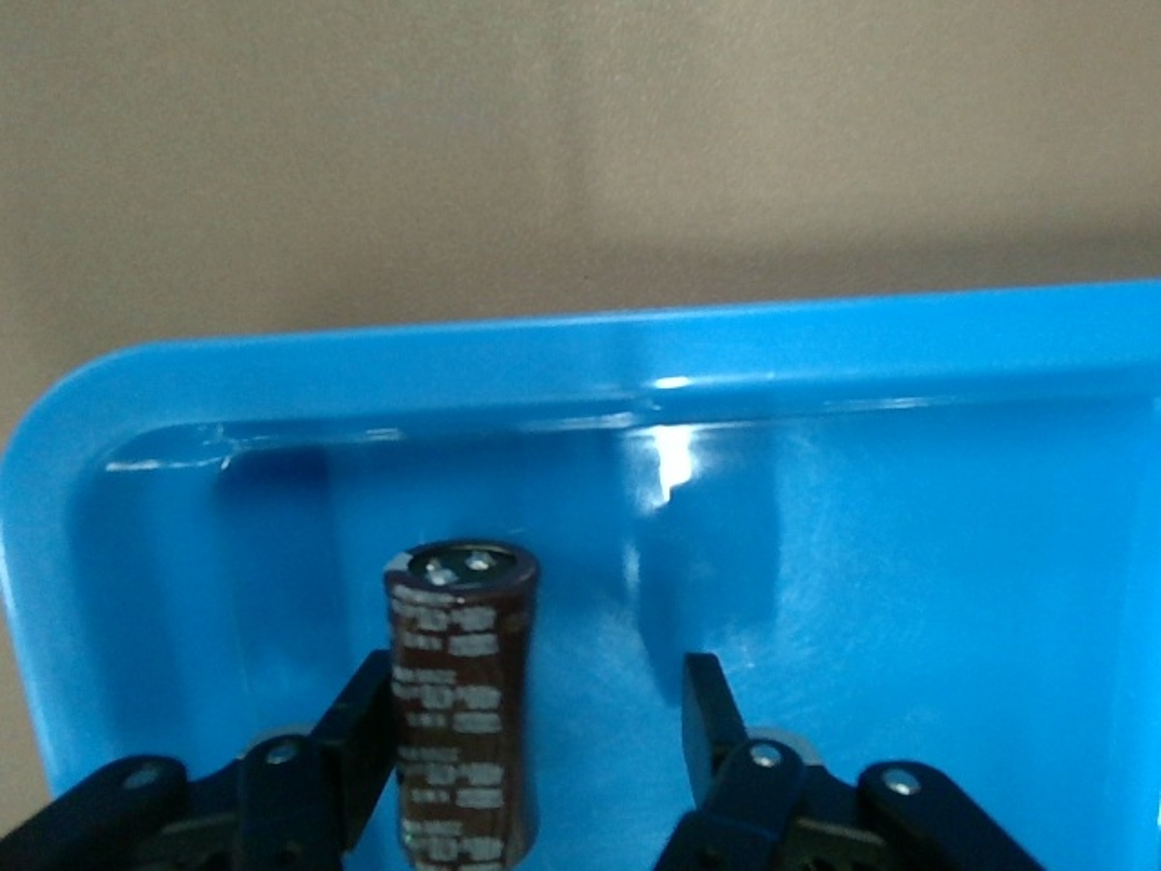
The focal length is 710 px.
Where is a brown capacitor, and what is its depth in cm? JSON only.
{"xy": [463, 710], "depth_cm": 12.7}
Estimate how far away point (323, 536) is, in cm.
14.9
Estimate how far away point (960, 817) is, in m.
0.096
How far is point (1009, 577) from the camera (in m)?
0.156
